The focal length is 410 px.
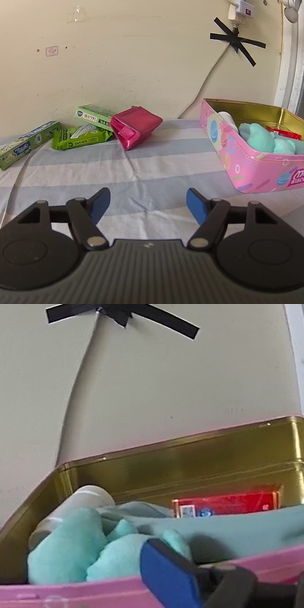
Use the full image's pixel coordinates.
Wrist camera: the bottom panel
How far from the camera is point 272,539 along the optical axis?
26.3 cm

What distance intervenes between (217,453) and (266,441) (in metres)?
0.063

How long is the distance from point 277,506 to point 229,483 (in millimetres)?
201

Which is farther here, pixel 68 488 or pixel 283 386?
pixel 283 386

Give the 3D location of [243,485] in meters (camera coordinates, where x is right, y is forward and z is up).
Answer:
(0.113, 0.494, -0.036)

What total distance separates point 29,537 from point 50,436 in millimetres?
198

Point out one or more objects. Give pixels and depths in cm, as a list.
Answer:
- teal plush [71,552]: 25.3 cm
- red box [231,503]: 31.4 cm

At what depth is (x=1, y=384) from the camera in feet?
1.585

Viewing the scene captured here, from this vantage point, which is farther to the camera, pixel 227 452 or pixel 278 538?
pixel 227 452

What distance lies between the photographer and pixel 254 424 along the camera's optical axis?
487mm

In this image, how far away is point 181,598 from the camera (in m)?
0.109

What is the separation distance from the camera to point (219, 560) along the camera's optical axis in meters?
0.261

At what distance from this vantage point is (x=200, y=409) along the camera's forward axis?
0.556 m

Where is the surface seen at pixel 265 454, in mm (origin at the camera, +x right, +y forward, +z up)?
(141, 495, 2)

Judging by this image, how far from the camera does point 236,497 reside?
0.315 metres

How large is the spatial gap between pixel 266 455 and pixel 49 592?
1.173ft

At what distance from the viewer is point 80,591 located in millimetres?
203

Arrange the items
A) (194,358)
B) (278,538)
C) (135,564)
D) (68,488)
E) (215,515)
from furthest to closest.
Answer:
(194,358) → (68,488) → (215,515) → (278,538) → (135,564)
